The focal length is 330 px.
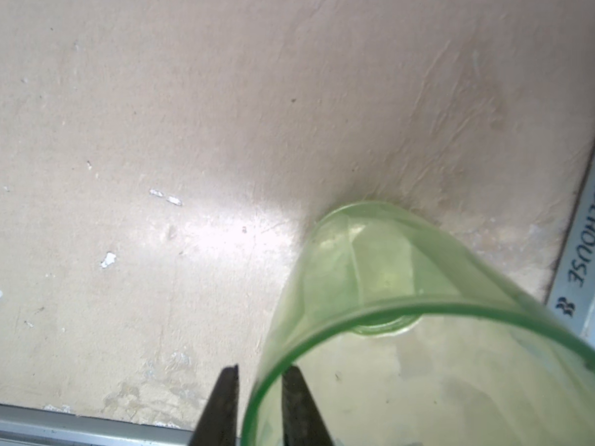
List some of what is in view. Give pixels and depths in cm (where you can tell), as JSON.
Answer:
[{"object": "green cup", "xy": [432, 344]}, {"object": "desk", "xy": [150, 89], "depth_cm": 14.0}]

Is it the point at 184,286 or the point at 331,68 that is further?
the point at 184,286

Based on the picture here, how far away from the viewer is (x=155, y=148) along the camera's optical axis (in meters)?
0.149

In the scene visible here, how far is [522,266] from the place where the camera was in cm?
16.2

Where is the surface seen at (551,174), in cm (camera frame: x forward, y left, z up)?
(14.7, -10.2, 1.9)

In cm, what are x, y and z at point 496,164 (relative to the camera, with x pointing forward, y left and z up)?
(14.7, -8.1, 2.3)

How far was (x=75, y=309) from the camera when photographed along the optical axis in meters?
0.183

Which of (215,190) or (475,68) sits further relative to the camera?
(215,190)

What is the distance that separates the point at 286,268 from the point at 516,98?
11.6 cm

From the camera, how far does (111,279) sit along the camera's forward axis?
0.175 metres

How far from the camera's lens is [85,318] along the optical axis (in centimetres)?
18.5

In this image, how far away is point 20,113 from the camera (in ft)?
0.477

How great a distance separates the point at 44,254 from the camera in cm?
17.2

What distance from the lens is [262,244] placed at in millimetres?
164

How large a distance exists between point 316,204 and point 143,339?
125 mm

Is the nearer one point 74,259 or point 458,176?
point 458,176

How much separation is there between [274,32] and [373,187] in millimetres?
74

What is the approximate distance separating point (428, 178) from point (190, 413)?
18.4 cm
